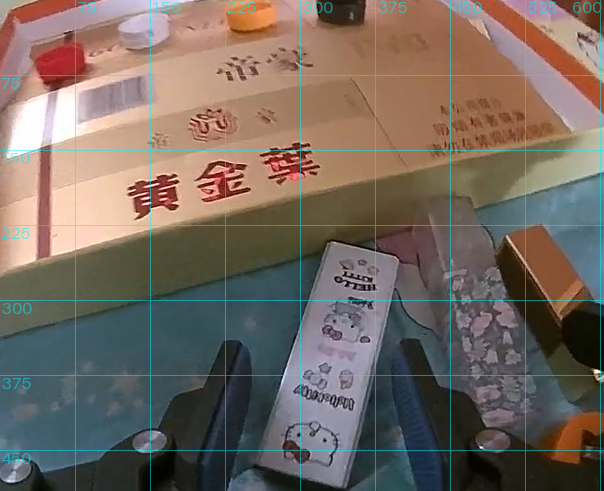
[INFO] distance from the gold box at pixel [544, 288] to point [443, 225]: 4.0 cm
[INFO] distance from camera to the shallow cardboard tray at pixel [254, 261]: 15.2 cm
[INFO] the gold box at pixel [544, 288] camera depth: 13.3 cm
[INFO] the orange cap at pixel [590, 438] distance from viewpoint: 10.6 cm
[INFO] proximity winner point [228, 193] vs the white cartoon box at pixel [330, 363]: the white cartoon box at pixel [330, 363]
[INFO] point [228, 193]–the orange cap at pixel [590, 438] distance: 15.1 cm
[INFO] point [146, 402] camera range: 12.7 cm
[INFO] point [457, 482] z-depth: 7.0 cm
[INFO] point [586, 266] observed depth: 15.7 cm
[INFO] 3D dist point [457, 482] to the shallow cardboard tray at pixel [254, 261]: 9.9 cm
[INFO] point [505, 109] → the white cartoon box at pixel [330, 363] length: 16.4 cm
